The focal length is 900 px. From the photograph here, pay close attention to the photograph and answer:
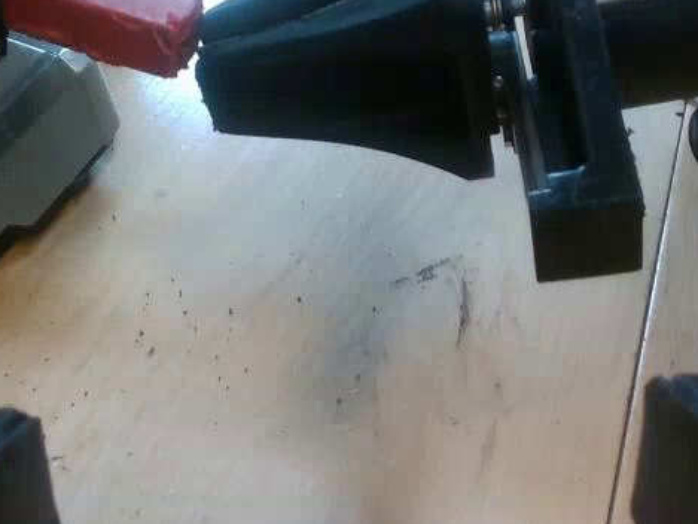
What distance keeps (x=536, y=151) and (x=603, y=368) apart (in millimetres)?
211

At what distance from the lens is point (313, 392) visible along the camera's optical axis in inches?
13.36

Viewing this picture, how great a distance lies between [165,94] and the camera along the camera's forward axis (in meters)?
0.441

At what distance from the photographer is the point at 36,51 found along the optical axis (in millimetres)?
360

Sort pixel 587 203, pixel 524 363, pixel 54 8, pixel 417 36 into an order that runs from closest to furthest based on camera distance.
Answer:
1. pixel 587 203
2. pixel 417 36
3. pixel 54 8
4. pixel 524 363

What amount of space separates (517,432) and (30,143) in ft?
0.703

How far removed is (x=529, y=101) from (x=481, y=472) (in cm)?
18.0

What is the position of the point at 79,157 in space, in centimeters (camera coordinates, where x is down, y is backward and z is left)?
(-4.4, -37.2, 11.2)

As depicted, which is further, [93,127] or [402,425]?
[93,127]

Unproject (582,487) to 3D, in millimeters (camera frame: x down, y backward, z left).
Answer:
(81, -329, -83)

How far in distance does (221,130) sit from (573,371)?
0.200 metres

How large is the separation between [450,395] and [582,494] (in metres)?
0.058

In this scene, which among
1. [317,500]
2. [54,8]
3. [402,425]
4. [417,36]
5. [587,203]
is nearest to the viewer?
[587,203]

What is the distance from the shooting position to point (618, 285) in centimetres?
39.7

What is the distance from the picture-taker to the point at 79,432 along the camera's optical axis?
1.032ft

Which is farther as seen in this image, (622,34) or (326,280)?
(326,280)

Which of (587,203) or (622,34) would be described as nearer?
(587,203)

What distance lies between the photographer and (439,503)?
0.317 metres

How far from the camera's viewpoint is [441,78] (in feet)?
0.631

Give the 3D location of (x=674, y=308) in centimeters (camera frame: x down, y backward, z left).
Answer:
(2.0, -39.2, -13.8)

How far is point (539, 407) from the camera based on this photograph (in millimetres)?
349

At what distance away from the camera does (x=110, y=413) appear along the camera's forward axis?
321mm

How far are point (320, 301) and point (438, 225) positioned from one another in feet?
0.238
